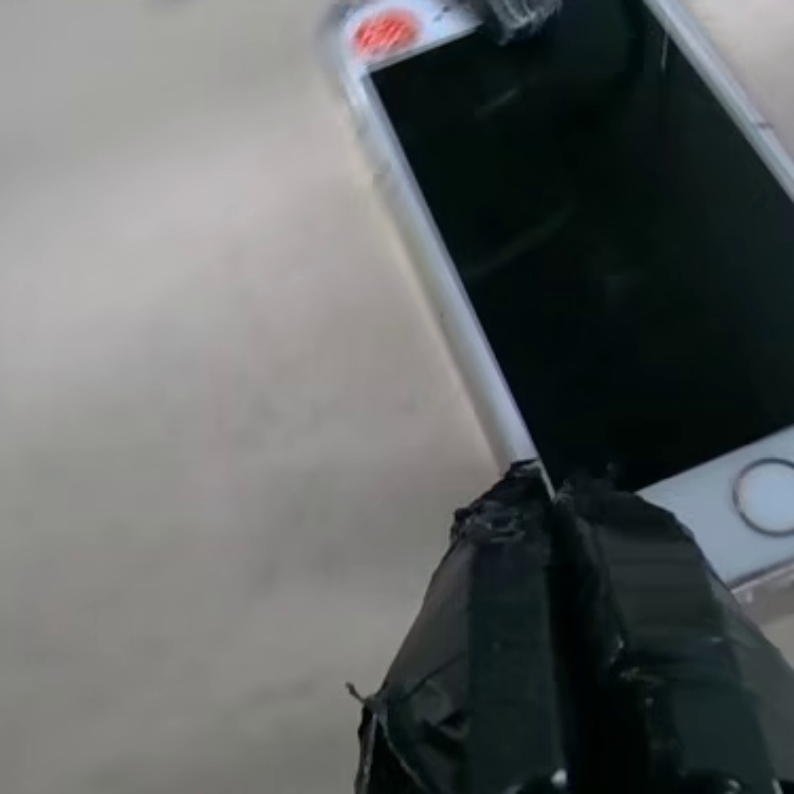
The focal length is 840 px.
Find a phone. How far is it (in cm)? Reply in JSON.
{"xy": [782, 401], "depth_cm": 10.6}
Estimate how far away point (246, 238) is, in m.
0.135
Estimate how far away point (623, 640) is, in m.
0.064
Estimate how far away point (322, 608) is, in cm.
10.9
